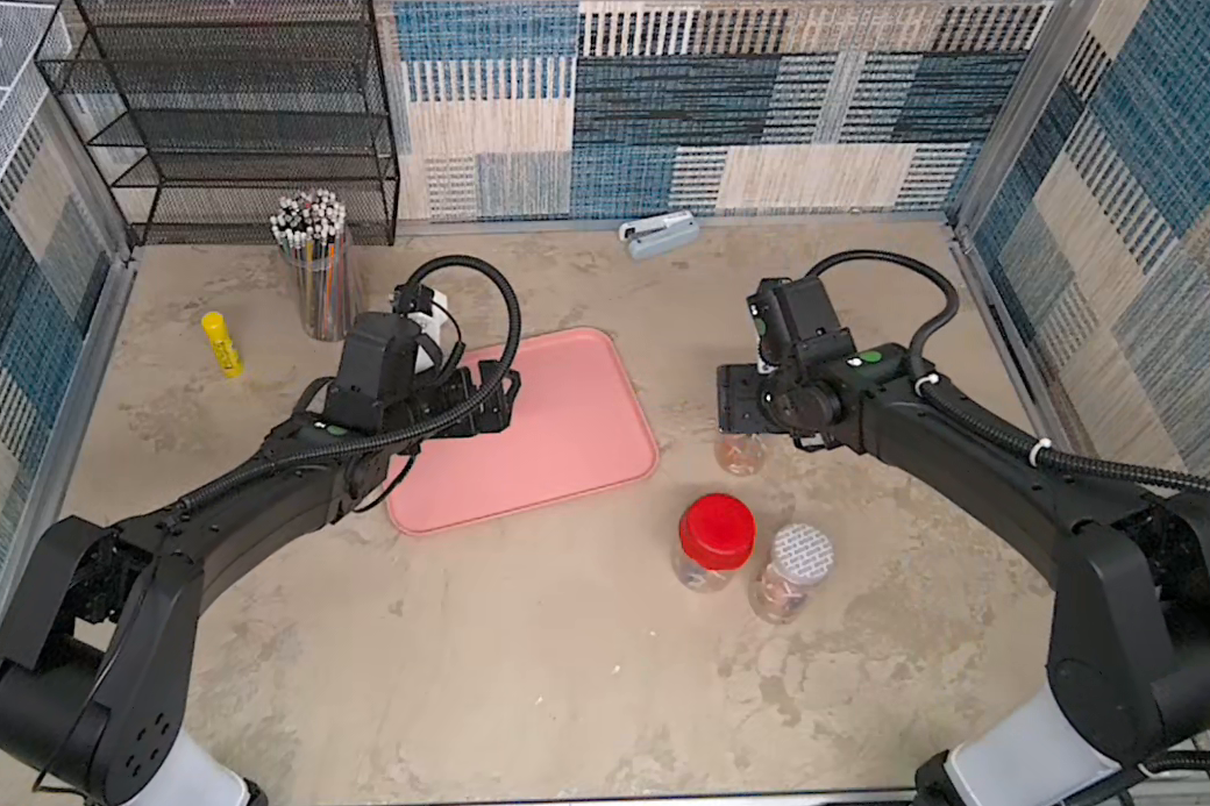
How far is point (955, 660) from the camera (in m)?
0.864
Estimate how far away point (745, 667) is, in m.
0.859
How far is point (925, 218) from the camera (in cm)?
125.2
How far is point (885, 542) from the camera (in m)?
0.938
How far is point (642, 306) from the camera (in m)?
1.147
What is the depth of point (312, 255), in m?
0.993
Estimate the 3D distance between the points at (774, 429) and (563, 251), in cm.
46.1
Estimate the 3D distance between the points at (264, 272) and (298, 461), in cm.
60.7
